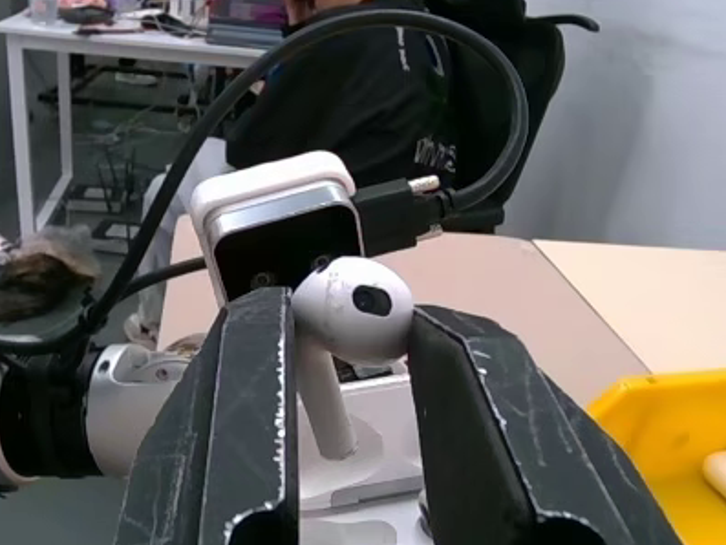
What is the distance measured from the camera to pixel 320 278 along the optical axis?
0.348ft

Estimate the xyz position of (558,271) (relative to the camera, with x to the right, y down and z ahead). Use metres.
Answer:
(0.196, -0.001, 0.746)

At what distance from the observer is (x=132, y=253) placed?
0.243 metres

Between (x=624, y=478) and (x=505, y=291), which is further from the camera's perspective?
(x=505, y=291)

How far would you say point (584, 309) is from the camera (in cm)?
67.4

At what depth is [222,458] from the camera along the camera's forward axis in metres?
0.061

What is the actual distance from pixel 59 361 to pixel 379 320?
22.6 centimetres

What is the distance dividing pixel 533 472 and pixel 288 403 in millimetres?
23

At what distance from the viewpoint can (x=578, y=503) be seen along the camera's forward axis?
6.3 centimetres

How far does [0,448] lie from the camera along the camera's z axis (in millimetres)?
281

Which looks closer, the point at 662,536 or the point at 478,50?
the point at 662,536

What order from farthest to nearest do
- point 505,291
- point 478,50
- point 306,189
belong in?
1. point 505,291
2. point 478,50
3. point 306,189

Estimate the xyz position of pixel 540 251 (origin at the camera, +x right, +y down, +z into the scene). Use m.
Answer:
(0.188, -0.023, 0.786)

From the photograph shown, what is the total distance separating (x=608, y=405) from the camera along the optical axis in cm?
41.1

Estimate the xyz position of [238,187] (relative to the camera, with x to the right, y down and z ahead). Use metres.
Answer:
(-0.034, -0.023, 0.191)

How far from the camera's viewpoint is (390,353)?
105 millimetres

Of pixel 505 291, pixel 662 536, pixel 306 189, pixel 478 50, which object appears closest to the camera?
pixel 662 536

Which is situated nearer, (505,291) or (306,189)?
(306,189)

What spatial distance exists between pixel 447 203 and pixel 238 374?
0.152m

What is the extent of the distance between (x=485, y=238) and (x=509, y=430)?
2.423 feet

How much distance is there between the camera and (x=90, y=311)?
254mm

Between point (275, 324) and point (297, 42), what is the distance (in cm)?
17.7

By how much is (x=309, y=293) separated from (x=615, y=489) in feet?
0.175
